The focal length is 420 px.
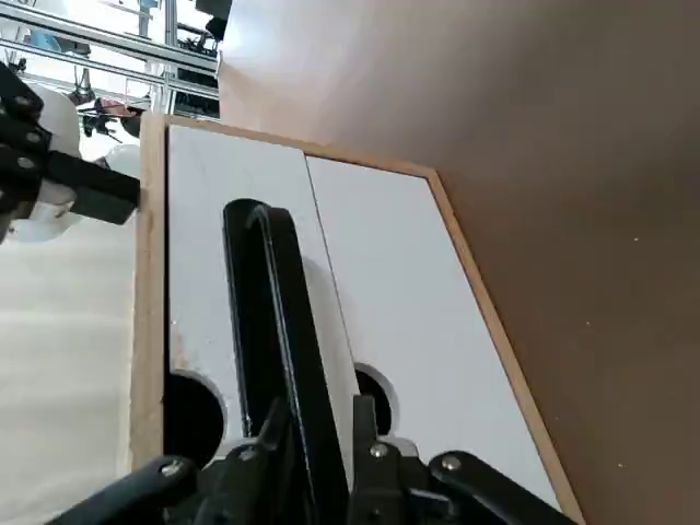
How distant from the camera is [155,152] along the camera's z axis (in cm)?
22.5

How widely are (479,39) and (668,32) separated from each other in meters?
0.132

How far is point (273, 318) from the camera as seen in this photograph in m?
0.176

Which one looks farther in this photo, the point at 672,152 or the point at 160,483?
the point at 672,152

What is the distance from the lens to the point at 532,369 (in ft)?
0.815

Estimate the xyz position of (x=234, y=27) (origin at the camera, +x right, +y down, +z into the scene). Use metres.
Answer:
(-0.300, -0.608, 1.081)

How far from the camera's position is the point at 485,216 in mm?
289

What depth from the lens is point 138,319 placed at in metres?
0.173

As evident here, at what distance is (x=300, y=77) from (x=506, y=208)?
46.4 centimetres

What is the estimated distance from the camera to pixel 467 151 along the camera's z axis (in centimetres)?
30.7

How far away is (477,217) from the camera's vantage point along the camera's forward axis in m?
0.295

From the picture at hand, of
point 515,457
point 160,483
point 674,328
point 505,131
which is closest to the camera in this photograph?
point 160,483

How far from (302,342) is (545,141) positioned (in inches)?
7.50

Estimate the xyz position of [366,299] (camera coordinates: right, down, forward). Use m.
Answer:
(0.008, 0.019, 0.231)

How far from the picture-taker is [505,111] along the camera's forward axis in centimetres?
27.8

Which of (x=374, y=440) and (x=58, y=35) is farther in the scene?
(x=58, y=35)

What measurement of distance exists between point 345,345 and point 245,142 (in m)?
0.142
